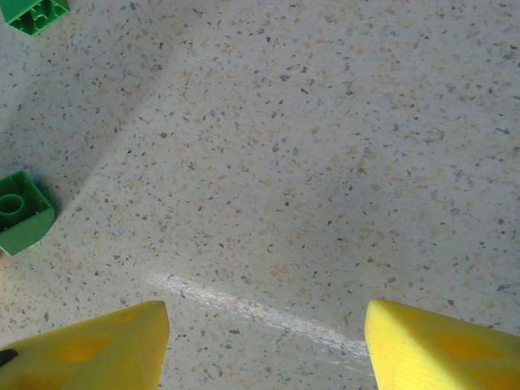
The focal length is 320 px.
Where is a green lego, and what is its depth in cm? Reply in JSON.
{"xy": [26, 211], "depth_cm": 17.9}
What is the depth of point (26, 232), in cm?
17.9
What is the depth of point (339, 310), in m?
0.150
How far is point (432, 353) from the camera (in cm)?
6.1
